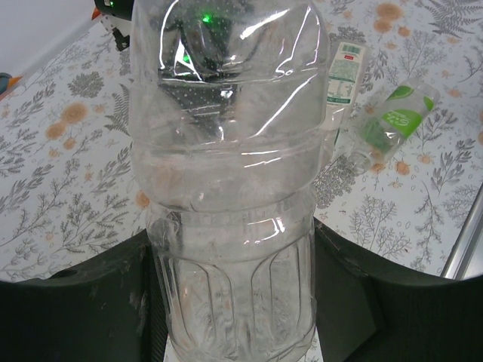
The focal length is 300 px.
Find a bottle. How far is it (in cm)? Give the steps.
Pixel: (386, 130)
Edge pixels: (352, 169), (426, 84)
Apparent size = sqrt((426 - 352)**2 + (169 - 84)**2) = 113 px
True size ~ 15.5 cm
Depth = focal length * true size / apparent size = 300 * 15.5 / 113 = 41.2 cm
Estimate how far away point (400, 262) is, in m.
0.371
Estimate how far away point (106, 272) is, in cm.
7.6
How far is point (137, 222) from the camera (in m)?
0.406
